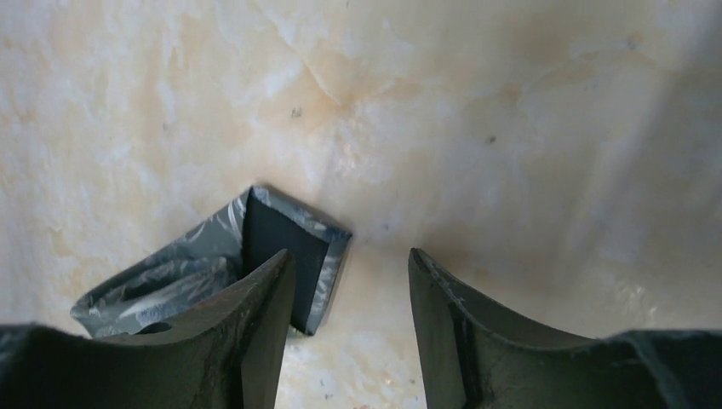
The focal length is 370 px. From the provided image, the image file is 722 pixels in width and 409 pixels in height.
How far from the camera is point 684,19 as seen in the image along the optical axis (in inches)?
3.87

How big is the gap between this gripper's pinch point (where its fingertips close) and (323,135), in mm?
55

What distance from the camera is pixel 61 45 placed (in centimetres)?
25.9

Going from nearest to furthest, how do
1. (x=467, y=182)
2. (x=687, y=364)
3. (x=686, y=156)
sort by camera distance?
(x=687, y=364)
(x=686, y=156)
(x=467, y=182)

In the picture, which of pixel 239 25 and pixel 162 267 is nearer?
pixel 239 25

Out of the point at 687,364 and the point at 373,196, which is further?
the point at 373,196

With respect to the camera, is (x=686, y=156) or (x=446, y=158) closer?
(x=686, y=156)

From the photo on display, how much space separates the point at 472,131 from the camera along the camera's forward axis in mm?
131

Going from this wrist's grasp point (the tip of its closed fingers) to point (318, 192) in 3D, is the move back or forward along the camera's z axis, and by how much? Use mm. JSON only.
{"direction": "forward", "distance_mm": 22}

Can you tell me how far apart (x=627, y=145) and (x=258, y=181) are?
154mm

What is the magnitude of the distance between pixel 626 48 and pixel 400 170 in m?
0.081

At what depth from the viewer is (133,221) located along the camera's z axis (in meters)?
0.256

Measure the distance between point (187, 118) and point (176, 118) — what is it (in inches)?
0.41

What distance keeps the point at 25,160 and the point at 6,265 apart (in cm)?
16.0

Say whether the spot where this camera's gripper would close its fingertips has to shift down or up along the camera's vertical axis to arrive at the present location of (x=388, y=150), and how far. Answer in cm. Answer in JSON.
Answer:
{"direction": "up", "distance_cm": 4.3}

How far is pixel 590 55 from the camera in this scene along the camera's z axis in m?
0.110

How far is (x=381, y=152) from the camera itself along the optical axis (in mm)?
151

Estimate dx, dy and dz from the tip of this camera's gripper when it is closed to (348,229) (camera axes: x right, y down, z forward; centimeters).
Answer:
(-0.2, -1.0, 1.7)

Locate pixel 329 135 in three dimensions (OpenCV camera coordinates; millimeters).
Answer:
(-14, -31, 162)

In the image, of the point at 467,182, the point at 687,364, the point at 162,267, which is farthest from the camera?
the point at 162,267

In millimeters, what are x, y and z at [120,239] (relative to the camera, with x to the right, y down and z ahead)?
(-178, 24, 269)

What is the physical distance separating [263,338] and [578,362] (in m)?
0.076

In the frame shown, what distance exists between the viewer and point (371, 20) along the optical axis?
14.2cm

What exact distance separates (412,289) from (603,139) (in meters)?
0.080

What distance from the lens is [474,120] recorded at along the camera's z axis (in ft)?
0.427

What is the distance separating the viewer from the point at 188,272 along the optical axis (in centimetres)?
20.5

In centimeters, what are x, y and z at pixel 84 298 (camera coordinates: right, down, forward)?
(-13.8, 4.6, 18.1)
